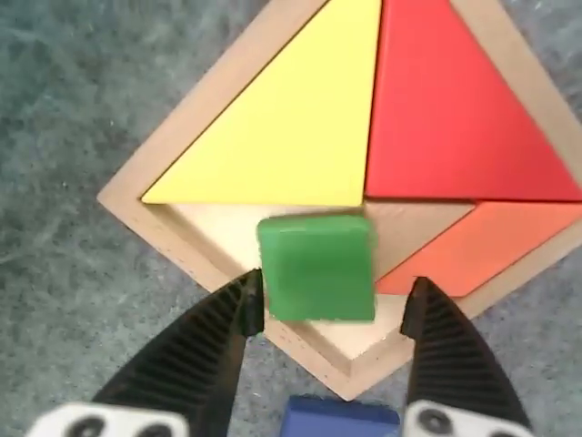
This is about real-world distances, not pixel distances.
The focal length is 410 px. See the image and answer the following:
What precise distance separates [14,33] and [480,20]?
134 mm

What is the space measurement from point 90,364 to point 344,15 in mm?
161

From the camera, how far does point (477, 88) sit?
0.12 metres

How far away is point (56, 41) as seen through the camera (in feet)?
0.40

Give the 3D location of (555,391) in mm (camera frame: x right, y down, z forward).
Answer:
(116, 76, 178)

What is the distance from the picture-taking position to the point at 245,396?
178mm

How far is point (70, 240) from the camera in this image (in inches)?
5.84

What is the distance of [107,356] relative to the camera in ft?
0.55

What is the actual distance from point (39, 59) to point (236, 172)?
0.224 ft

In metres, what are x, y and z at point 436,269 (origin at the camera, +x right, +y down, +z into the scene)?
(0.052, 0.019, 0.142)

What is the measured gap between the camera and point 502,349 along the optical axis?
0.17m

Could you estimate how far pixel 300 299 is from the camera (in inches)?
5.36

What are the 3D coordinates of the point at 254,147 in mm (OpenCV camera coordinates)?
(-10, -20, 123)

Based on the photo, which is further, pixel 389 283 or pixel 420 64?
pixel 389 283

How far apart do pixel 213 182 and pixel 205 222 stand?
19 millimetres

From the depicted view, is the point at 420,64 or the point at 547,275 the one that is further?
the point at 547,275

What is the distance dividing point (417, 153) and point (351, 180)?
0.02 metres

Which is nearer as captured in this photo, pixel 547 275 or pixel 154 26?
pixel 154 26

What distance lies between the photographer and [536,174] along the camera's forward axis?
0.419ft

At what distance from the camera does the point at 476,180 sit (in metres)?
0.13

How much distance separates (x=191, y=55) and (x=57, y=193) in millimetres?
66
